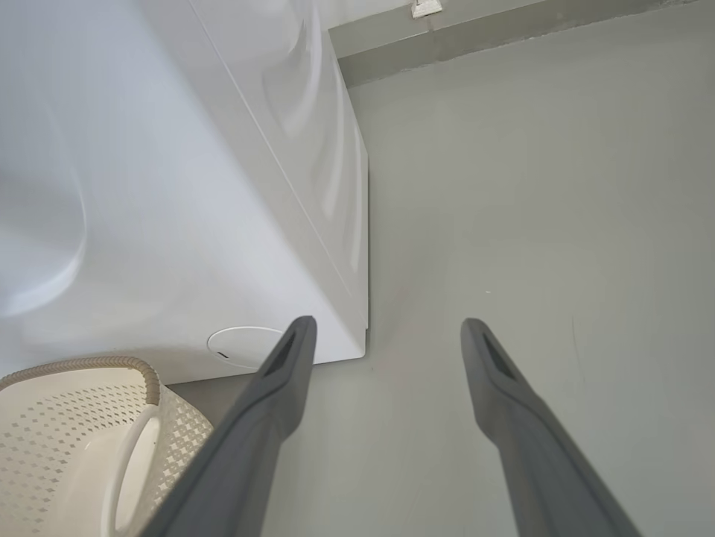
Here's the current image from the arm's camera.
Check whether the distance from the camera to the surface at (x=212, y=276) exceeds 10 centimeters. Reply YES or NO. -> YES.
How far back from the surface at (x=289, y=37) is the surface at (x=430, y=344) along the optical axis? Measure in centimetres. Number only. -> 8.6
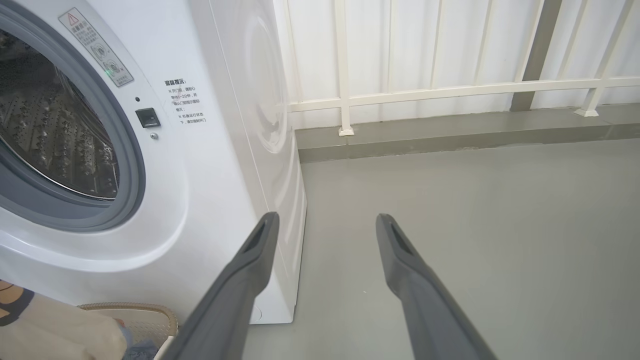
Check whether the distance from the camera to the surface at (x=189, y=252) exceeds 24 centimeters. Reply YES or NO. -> YES.
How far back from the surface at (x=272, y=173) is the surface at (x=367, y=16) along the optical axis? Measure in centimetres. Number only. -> 46.3
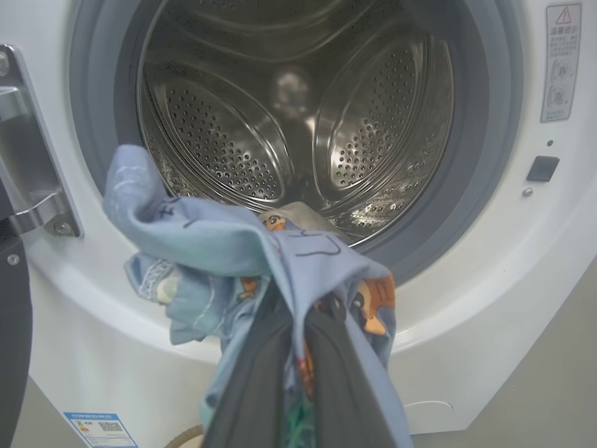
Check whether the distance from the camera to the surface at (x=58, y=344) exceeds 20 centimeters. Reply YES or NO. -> YES.
